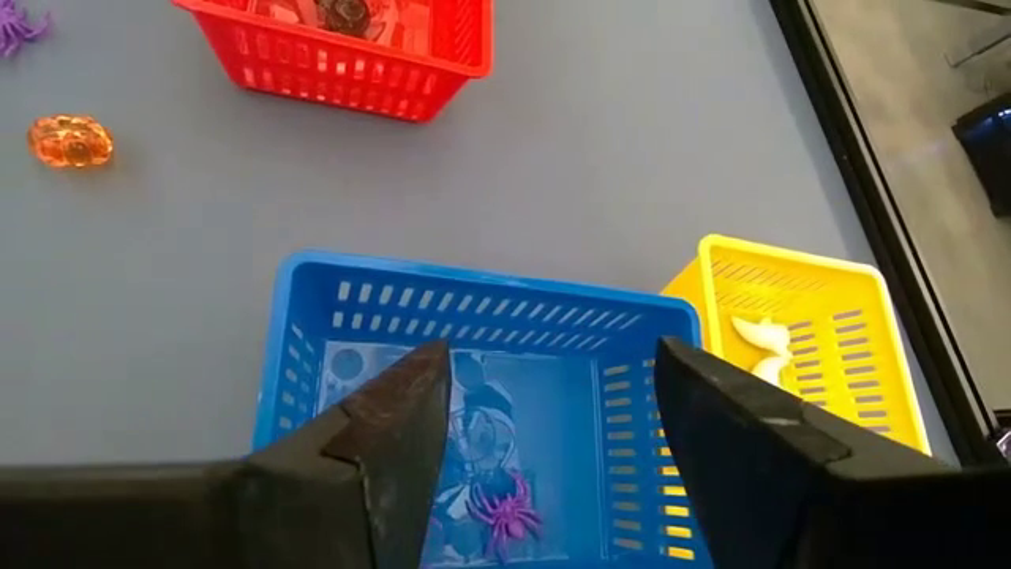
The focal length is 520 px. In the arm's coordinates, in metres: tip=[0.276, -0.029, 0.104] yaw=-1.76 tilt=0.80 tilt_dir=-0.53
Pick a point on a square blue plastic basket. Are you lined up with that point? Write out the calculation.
Square blue plastic basket: at (476, 414)
Spot straight below the gripper: (438, 425)
Gap right in the picture: about 0.015 m
Gap up in the picture: about 0.005 m
Picture right, in the arm's axes = (cos(yaw), sin(yaw)) = (cos(-1.76), sin(-1.76)) = (-0.188, -0.982)
Picture up, in the arm's axes = (-sin(yaw), cos(yaw)) = (0.982, -0.188)
Move = gap right * picture right + gap up * picture up = 0.015 * (-0.188, -0.982) + 0.005 * (0.982, -0.188) = (0.002, -0.016) m
Goal = tip + move = (0.276, -0.029) + (0.002, -0.016) = (0.278, -0.045) m
Distance to move = sqrt(0.002^2 + (-0.016)^2) = 0.016 m
Lined up (within 0.02 m)? 0.016 < 0.02, so yes
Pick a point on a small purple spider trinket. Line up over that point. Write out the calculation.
Small purple spider trinket: at (503, 509)
Spot straight below the gripper: (438, 425)
Gap right in the picture: about 0.027 m
Gap up in the picture: about -0.031 m
Picture right, in the arm's axes = (cos(yaw), sin(yaw)) = (cos(-1.76), sin(-1.76)) = (-0.188, -0.982)
Picture up, in the arm's axes = (-sin(yaw), cos(yaw)) = (0.982, -0.188)
Move = gap right * picture right + gap up * picture up = 0.027 * (-0.188, -0.982) + (-0.031) * (0.982, -0.188) = (-0.036, -0.021) m
Goal = tip + move = (0.276, -0.029) + (-0.036, -0.021) = (0.240, -0.050) m
Distance to move = sqrt((-0.036)^2 + (-0.021)^2) = 0.042 m
Lined up before moving (within 0.02 m)? 0.042 >= 0.02, so no
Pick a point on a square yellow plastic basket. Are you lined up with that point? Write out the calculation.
Square yellow plastic basket: at (806, 334)
Spot straight below the gripper: (438, 425)
Gap right in the picture: about 0.198 m
Gap up in the picture: about 0.054 m
Picture right, in the arm's axes = (cos(yaw), sin(yaw)) = (cos(-1.76), sin(-1.76)) = (-0.188, -0.982)
Picture up, in the arm's axes = (-sin(yaw), cos(yaw)) = (0.982, -0.188)
Move = gap right * picture right + gap up * picture up = 0.198 * (-0.188, -0.982) + 0.054 * (0.982, -0.188) = (0.016, -0.205) m
Goal = tip + move = (0.276, -0.029) + (0.016, -0.205) = (0.292, -0.234) m
Distance to move = sqrt(0.016^2 + (-0.205)^2) = 0.206 m
Lined up (within 0.02 m)? 0.206 >= 0.02, so no
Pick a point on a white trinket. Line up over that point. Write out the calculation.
White trinket: at (766, 339)
Spot straight below the gripper: (438, 425)
Gap right in the picture: about 0.174 m
Gap up in the picture: about 0.051 m
Picture right, in the arm's axes = (cos(yaw), sin(yaw)) = (cos(-1.76), sin(-1.76)) = (-0.188, -0.982)
Picture up, in the arm's axes = (-sin(yaw), cos(yaw)) = (0.982, -0.188)
Move = gap right * picture right + gap up * picture up = 0.174 * (-0.188, -0.982) + 0.051 * (0.982, -0.188) = (0.017, -0.180) m
Goal = tip + move = (0.276, -0.029) + (0.017, -0.180) = (0.293, -0.209) m
Distance to move = sqrt(0.017^2 + (-0.180)^2) = 0.181 m
Lined up before moving (within 0.02 m)? 0.181 >= 0.02, so no
